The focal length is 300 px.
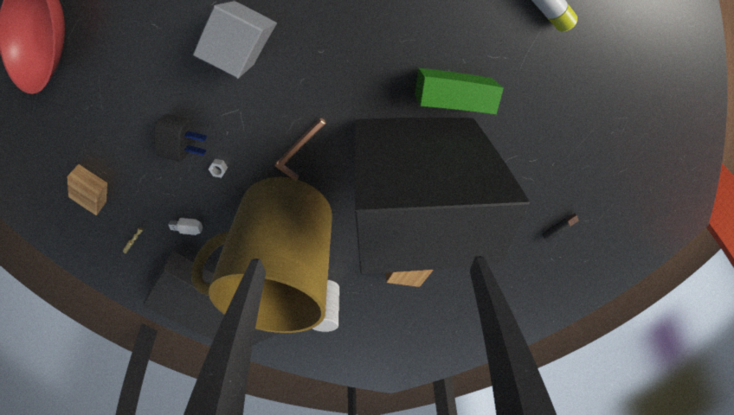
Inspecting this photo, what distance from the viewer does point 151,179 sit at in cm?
22.4

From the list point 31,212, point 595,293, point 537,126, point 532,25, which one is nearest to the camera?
point 532,25

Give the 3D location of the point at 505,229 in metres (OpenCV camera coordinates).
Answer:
(0.072, 0.011, 0.142)

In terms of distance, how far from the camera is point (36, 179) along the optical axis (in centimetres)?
20.6

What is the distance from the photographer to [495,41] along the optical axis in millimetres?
161

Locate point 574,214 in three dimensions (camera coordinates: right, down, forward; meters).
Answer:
(0.223, 0.008, 0.266)

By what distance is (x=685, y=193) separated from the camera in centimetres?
25.6

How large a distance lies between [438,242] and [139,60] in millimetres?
237

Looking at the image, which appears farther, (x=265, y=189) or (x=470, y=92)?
(x=265, y=189)

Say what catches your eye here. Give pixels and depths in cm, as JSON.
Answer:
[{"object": "box", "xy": [431, 195], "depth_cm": 13.6}, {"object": "plug", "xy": [186, 226], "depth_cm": 25.0}, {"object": "mug", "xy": [286, 252], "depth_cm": 18.0}, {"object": "nut", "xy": [216, 171], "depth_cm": 22.0}, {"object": "cylinder", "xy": [331, 309], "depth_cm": 30.2}, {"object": "hex key", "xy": [296, 148], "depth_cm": 20.8}]

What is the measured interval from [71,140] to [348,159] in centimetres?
28.3

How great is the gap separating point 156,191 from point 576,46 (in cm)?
37.6

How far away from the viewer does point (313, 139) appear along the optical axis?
210mm

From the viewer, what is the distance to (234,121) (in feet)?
0.640

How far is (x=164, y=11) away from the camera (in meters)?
0.133

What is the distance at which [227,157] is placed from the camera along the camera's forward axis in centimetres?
21.6

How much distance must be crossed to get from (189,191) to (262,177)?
77 mm

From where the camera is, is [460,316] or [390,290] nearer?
[390,290]
